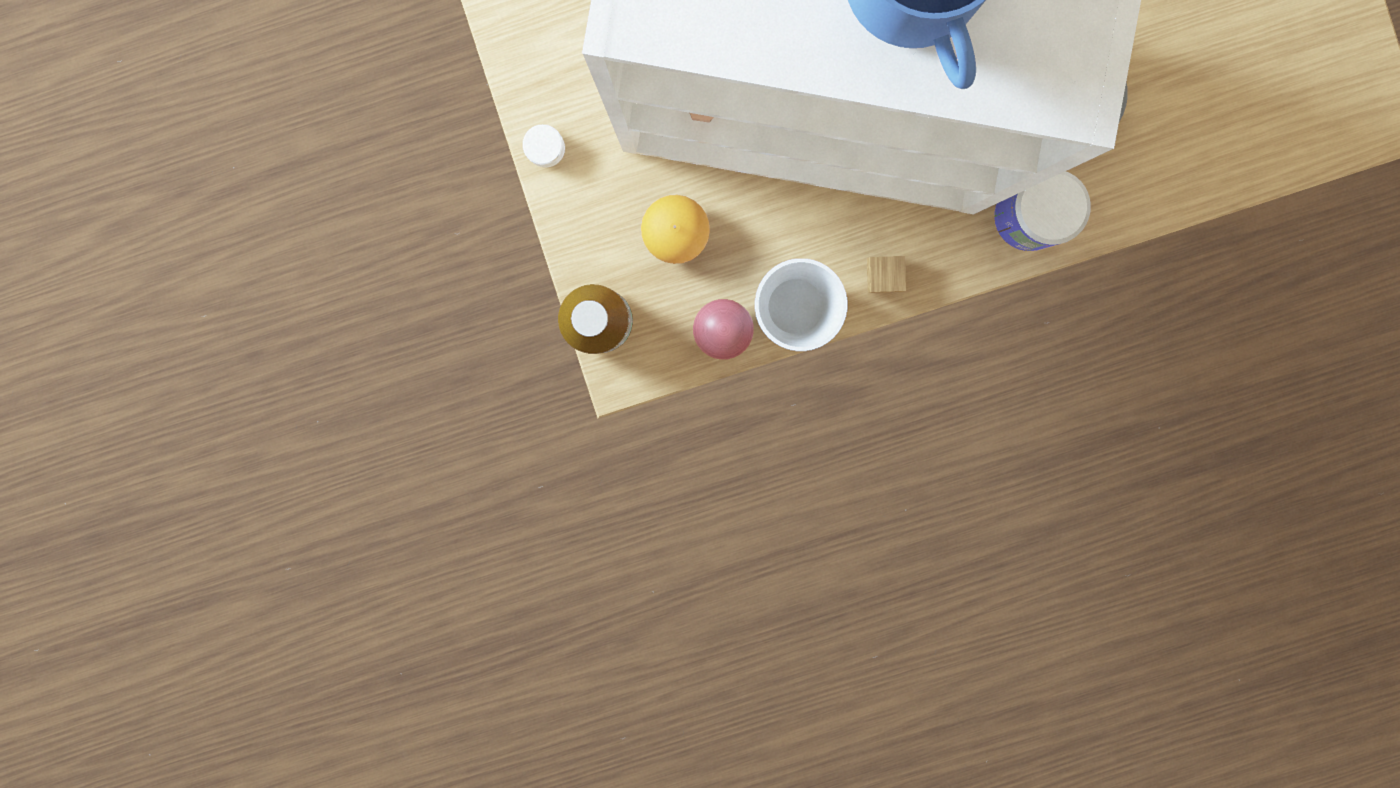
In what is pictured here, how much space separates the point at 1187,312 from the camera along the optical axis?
2.503m

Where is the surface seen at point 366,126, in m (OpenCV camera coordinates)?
(-0.465, -0.373, 2.497)

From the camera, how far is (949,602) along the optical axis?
2.515 metres

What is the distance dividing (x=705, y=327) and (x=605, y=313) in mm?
145

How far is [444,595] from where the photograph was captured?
2516 mm

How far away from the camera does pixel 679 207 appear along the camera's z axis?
5.366 feet

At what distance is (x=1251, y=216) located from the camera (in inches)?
98.39

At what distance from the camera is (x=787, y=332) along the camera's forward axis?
1689 mm

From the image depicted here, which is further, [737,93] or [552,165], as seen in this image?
[552,165]

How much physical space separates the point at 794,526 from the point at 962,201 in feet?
3.019

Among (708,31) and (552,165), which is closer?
(708,31)

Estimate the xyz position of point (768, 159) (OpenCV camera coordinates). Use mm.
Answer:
(64, -219, 1675)

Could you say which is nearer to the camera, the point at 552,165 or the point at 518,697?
the point at 552,165

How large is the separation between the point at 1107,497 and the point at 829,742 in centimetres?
52.1

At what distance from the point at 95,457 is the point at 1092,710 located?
1445mm

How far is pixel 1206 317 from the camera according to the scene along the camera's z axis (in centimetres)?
250.3

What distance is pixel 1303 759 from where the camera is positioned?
252.1 cm
